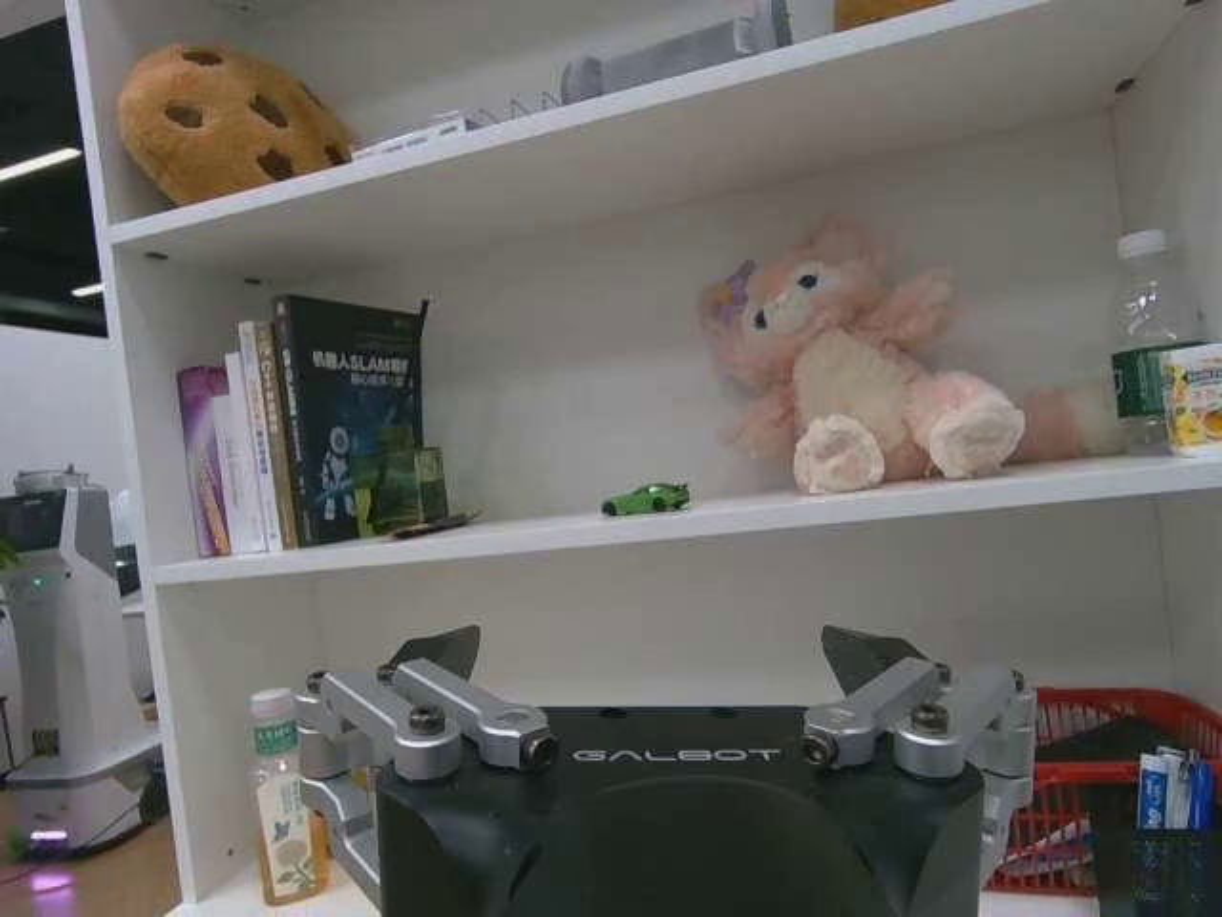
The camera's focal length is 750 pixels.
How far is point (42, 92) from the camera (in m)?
4.23
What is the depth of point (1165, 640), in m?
0.72
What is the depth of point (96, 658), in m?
2.67
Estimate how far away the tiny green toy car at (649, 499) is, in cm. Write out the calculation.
Actual size ≈ 8.1 cm
Edges: (601, 504), (690, 495)
Size in the image = √((690 - 601)² + (504 - 495)²) = 89 px
Depth = focal length · actual size / size in the image = 750 · 8.1 / 89 = 68.3 cm
